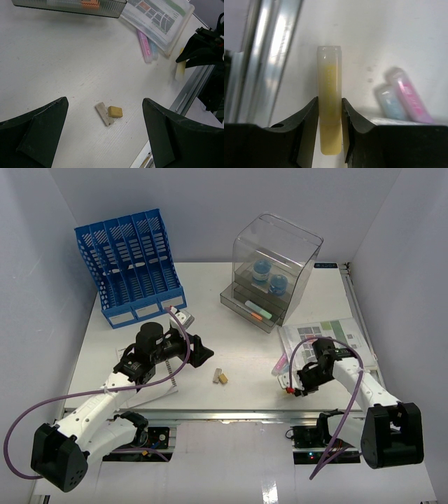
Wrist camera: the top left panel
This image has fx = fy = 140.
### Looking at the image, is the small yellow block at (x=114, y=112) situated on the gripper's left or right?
Right.

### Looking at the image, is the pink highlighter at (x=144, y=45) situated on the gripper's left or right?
Right.

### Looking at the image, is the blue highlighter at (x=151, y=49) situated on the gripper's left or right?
Right.

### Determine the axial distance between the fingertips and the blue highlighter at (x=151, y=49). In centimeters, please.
About 27.0 cm.

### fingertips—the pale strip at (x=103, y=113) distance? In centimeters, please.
About 16.9 cm.

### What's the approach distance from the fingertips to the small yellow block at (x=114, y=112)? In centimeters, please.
About 6.8 cm.

